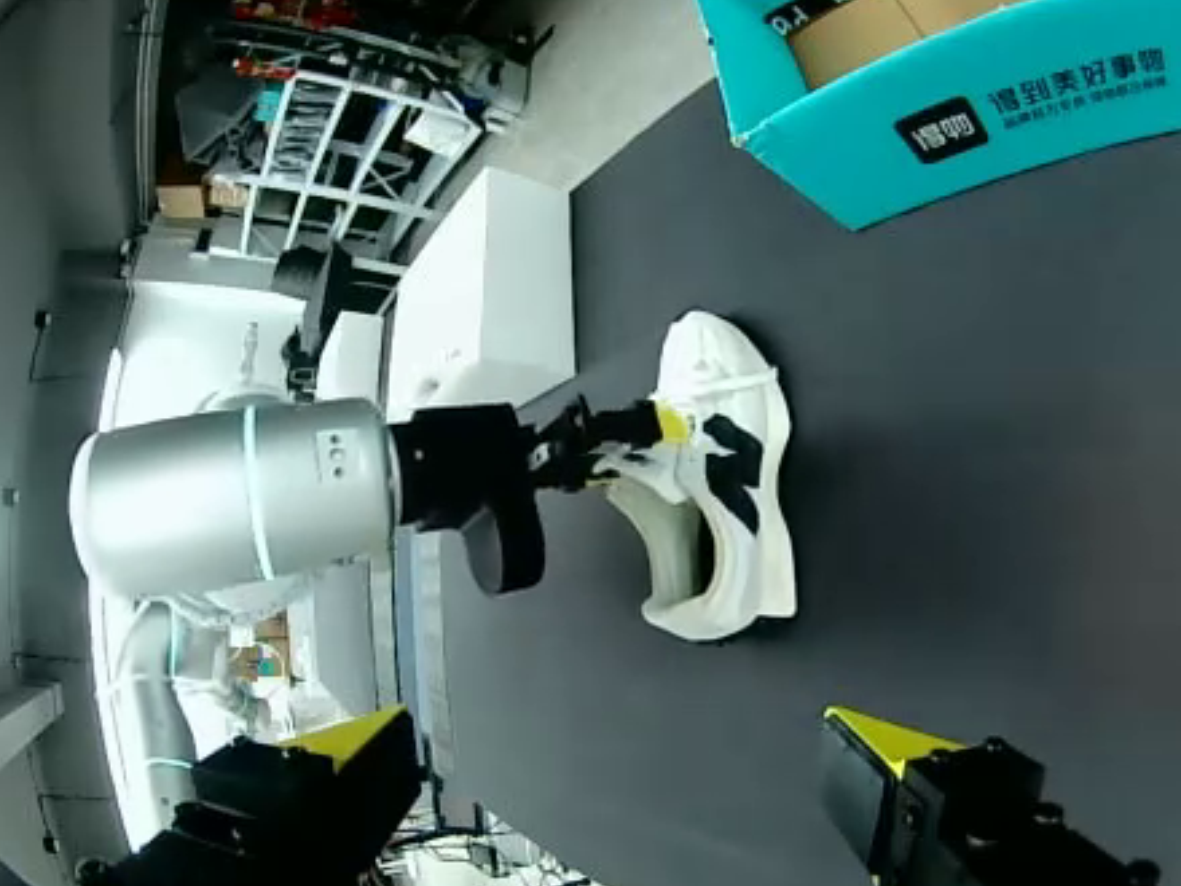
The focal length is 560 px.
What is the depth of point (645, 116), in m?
1.856
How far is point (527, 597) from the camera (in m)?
0.789
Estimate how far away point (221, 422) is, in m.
0.238
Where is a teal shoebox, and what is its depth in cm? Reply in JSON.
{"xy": [916, 122], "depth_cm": 26.2}
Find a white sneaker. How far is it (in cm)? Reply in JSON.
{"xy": [715, 476], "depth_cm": 42.7}
